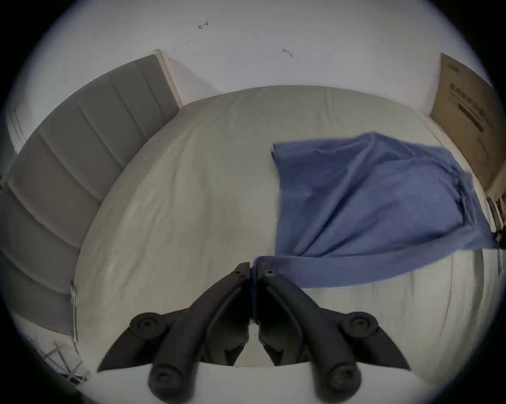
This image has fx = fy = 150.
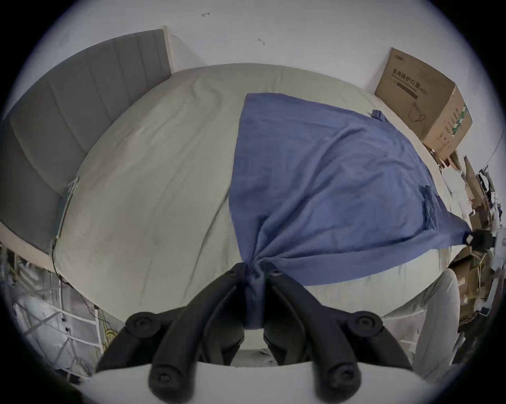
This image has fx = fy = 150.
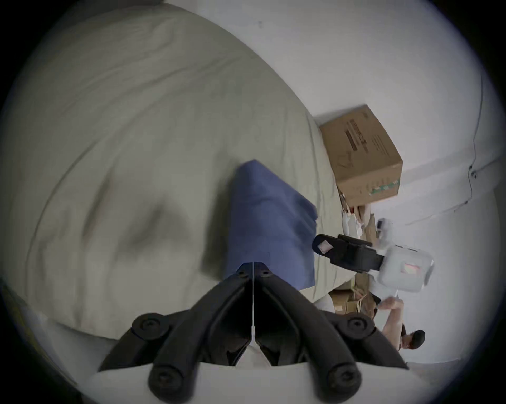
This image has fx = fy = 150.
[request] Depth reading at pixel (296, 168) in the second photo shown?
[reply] ~0.221m.
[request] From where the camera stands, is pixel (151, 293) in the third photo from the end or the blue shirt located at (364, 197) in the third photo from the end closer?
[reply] Pixel (151, 293) in the third photo from the end.
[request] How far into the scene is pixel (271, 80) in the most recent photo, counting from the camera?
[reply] ~0.546m.
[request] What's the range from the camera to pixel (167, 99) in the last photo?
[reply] ~0.156m.
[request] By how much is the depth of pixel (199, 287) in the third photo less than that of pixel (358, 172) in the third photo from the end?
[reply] 0.064m.
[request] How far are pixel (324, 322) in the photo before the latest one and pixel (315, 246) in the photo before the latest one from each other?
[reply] ~0.127m.
